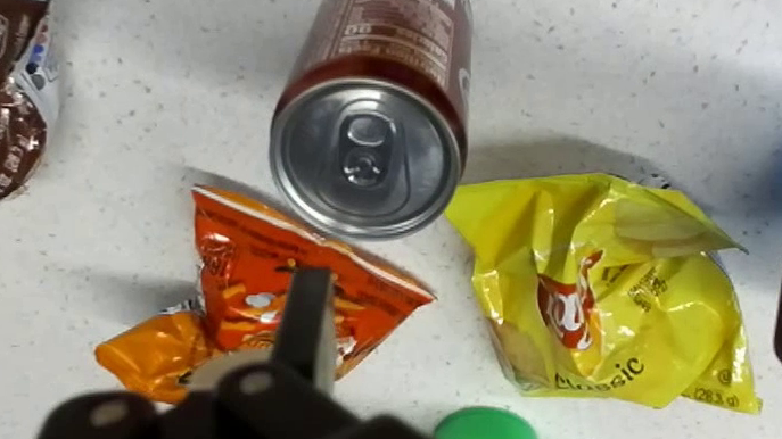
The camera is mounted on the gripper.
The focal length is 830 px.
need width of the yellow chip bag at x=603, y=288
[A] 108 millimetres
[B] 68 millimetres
[A] 108 millimetres
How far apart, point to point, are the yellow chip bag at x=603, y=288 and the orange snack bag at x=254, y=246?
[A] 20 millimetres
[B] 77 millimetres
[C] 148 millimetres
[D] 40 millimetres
[C] 148 millimetres
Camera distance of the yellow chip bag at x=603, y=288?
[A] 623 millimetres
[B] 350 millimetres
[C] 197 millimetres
[B] 350 millimetres
